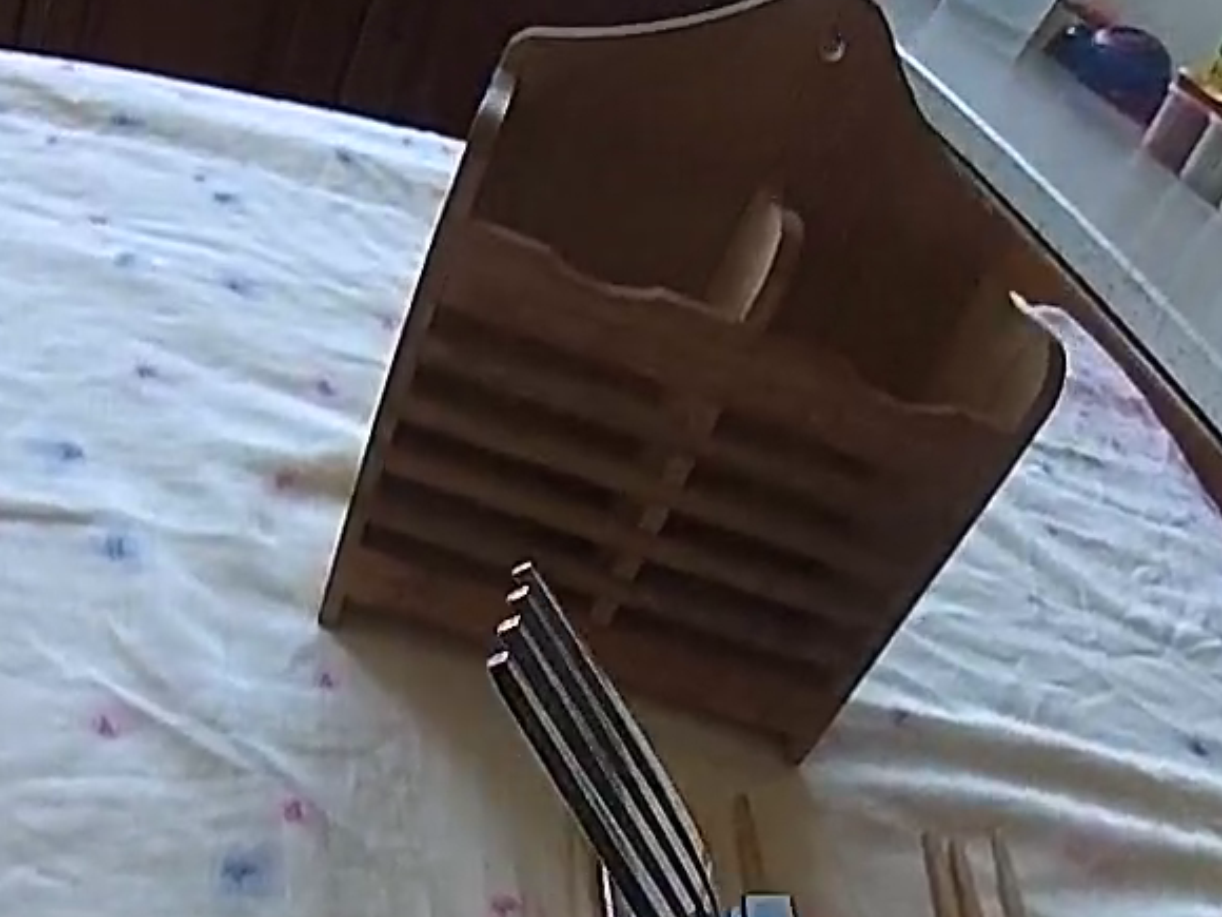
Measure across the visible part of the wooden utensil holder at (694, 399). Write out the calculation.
True size ≈ 14.4 cm
Edge pixels: (425, 259), (1034, 437)
Apparent size = √((1034 - 425)² + (437 - 259)²) = 634 px
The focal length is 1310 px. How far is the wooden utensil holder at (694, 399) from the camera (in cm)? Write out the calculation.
Distance = focal length · true size / apparent size = 1310 · 14.4 / 634 = 29.8 cm
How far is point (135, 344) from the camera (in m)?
0.371
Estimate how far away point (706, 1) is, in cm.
129.5
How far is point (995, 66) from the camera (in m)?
1.172
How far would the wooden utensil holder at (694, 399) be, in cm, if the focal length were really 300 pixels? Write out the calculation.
Distance = focal length · true size / apparent size = 300 · 14.4 / 634 = 6.8 cm
